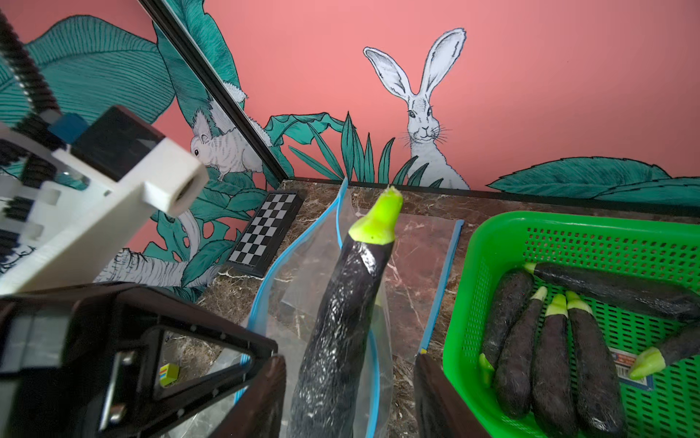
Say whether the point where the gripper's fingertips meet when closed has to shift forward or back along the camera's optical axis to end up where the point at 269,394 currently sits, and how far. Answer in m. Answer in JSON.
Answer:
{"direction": "back", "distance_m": 0.020}

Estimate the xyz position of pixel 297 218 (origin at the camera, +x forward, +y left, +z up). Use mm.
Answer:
(696, 140, 17)

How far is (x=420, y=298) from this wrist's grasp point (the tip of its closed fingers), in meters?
0.371

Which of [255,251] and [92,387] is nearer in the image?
[92,387]

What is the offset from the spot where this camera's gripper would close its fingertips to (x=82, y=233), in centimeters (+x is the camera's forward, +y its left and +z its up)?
(0.1, 10.5, 4.8)

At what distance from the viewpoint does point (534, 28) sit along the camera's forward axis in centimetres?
31.1

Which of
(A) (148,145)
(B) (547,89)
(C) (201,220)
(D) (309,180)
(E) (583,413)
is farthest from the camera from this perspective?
(D) (309,180)

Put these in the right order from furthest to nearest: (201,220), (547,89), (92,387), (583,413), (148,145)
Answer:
(201,220), (547,89), (583,413), (148,145), (92,387)

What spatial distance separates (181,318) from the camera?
0.116 meters

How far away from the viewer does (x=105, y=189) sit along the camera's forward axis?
0.357ft

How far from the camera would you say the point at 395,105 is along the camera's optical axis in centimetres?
48.2

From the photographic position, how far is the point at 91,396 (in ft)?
0.294

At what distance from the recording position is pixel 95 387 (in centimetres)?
9.1

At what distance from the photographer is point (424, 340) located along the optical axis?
39.2 cm

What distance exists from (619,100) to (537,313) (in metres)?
0.284

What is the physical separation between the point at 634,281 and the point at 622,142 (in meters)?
0.187

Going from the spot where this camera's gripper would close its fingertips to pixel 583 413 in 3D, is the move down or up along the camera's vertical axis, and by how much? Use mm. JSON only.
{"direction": "down", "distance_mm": 135}

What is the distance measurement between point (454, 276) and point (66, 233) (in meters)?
0.460

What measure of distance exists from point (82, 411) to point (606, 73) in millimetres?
535

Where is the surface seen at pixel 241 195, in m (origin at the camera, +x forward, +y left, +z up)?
(0.783, 0.335, 0.089)

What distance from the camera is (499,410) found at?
293 mm

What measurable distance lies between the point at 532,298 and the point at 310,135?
58.0 centimetres

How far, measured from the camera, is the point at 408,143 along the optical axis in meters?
0.533

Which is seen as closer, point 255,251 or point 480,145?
point 480,145

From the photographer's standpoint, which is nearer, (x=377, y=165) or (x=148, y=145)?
(x=148, y=145)

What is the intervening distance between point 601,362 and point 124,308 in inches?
16.87

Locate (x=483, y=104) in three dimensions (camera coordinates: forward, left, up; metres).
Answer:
(0.407, -0.227, 0.186)
